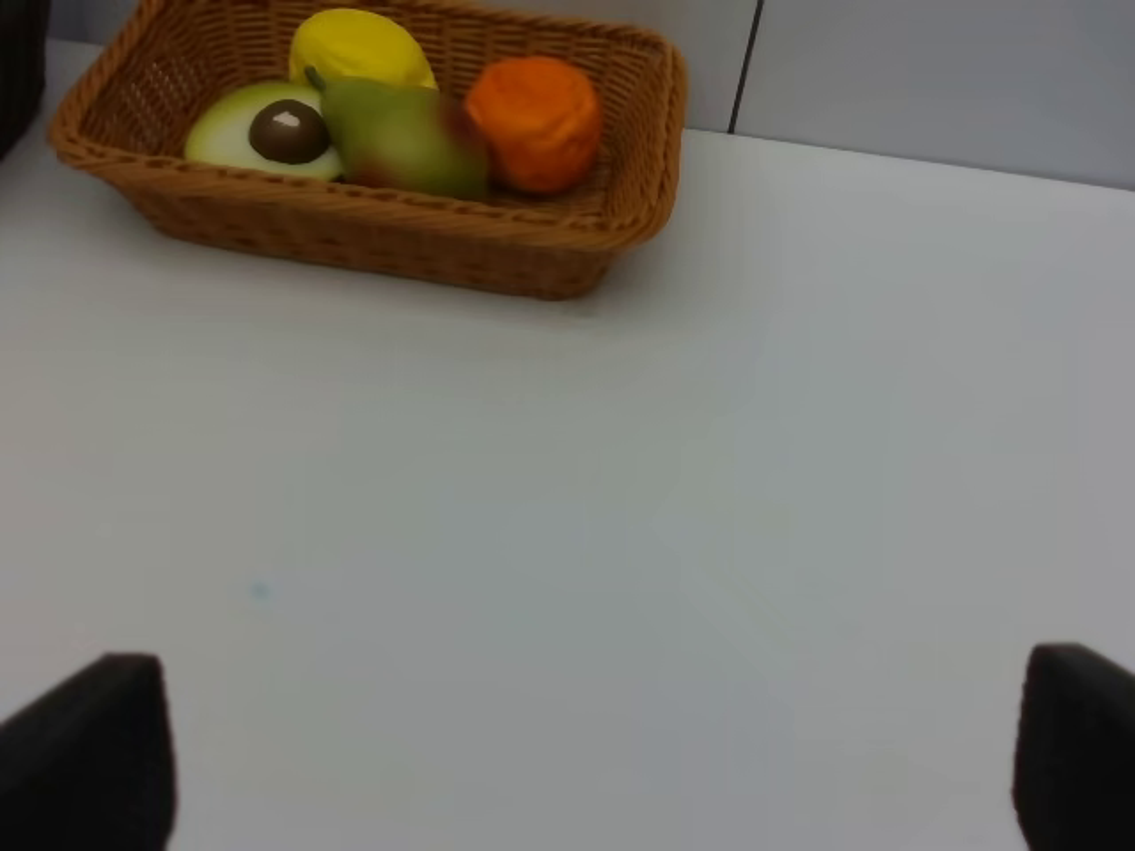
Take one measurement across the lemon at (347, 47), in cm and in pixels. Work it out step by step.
Physical span ~ 6.6 cm
Opposite edges: (294, 46), (421, 49)
Span in the image = sqrt((421 - 294)**2 + (49 - 46)**2) = 127 px
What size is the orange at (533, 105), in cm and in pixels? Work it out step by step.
Physical span ~ 7.2 cm
Opposite edges: (514, 59), (568, 188)
Span in the image = sqrt((568 - 514)**2 + (188 - 59)**2) = 140 px
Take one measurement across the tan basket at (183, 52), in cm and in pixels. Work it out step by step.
Physical span ~ 29.6 cm
Opposite edges: (72, 89), (678, 176)
Span in the image = sqrt((678 - 72)**2 + (176 - 89)**2) = 612 px
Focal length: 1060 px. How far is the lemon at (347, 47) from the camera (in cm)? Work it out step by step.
Distance = focal length * physical span / span in the image = 1060 * 6.6 / 127 = 55.1 cm
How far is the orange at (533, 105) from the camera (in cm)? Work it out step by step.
Distance = focal length * physical span / span in the image = 1060 * 7.2 / 140 = 54.5 cm
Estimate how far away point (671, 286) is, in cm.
57.0
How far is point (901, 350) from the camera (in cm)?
55.0
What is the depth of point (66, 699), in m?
0.102
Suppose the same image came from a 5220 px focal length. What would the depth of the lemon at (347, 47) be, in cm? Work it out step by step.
Distance = focal length * physical span / span in the image = 5220 * 6.6 / 127 = 271.3 cm
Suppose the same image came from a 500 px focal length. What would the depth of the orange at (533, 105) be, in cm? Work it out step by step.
Distance = focal length * physical span / span in the image = 500 * 7.2 / 140 = 25.7 cm
